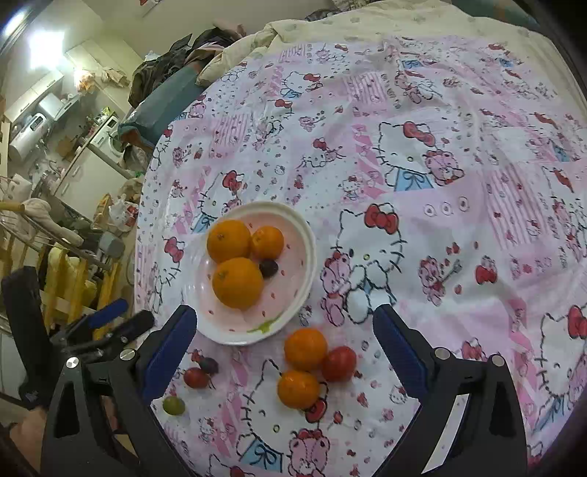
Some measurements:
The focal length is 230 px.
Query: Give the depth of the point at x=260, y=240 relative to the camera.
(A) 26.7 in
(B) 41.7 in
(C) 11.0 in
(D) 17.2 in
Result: C
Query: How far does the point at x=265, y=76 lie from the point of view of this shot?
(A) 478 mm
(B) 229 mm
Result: A
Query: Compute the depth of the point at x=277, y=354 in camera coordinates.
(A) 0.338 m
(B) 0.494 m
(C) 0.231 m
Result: C
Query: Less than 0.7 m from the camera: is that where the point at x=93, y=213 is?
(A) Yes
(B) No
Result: B
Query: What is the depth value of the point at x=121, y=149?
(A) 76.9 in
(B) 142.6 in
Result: A
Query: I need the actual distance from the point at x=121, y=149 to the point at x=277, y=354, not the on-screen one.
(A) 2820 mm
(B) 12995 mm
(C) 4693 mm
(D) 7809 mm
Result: A
